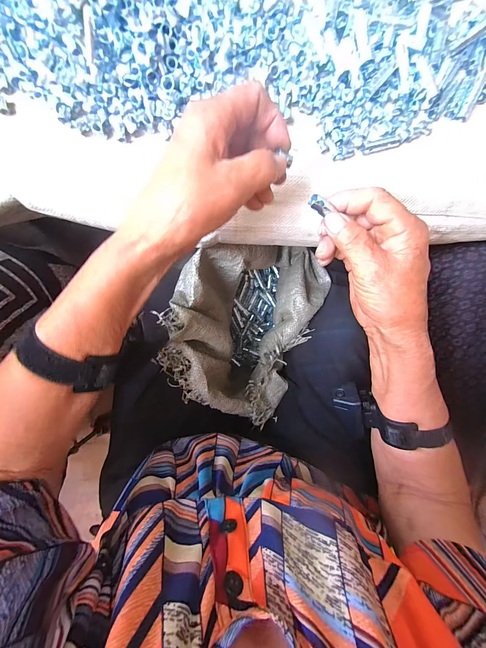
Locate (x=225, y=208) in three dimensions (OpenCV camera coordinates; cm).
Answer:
(-1.1, -7.4, 16.5)

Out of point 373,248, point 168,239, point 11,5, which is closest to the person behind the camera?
point 168,239

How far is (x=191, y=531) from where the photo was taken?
0.680 ft

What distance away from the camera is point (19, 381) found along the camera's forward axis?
6.98 inches

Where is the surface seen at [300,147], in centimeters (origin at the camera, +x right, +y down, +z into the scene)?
(5.9, -17.9, 26.2)

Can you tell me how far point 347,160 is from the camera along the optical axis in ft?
0.87

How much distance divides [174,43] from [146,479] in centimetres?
40.4

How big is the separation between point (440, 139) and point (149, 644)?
1.545 ft

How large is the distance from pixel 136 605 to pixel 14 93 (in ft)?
1.39

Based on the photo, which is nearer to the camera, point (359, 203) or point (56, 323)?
point (56, 323)

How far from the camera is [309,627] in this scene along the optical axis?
0.17 m

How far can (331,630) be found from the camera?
0.542ft

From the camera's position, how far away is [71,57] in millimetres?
227

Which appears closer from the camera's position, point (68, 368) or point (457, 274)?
point (68, 368)

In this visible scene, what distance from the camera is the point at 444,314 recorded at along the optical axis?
0.34 meters

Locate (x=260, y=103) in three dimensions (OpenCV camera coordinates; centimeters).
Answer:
(1.2, -14.3, 16.6)

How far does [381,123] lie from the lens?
0.853ft

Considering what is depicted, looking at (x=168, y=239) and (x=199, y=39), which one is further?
(x=199, y=39)

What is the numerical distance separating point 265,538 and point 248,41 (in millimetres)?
443

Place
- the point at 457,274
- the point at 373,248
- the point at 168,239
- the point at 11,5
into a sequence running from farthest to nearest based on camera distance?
the point at 457,274 > the point at 11,5 > the point at 373,248 > the point at 168,239

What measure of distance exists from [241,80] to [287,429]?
41.7 centimetres

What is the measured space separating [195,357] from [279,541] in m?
0.19

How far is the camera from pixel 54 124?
0.787 ft
